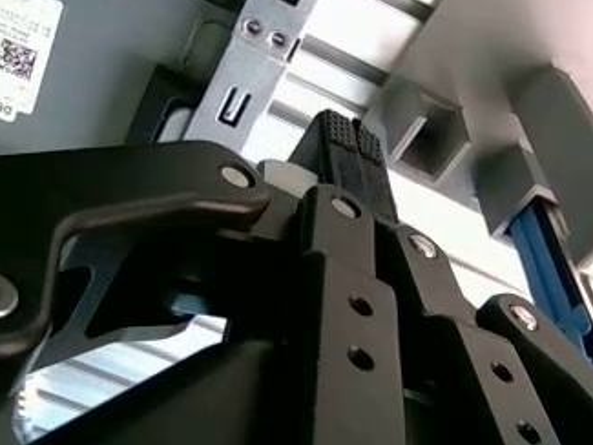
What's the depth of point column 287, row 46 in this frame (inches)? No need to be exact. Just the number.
7
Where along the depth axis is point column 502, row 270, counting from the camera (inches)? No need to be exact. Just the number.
17
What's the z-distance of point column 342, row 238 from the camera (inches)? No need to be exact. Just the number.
5
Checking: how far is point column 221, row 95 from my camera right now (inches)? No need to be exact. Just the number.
8
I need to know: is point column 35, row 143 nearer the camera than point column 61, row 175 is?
No
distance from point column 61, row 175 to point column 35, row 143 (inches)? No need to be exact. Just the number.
5
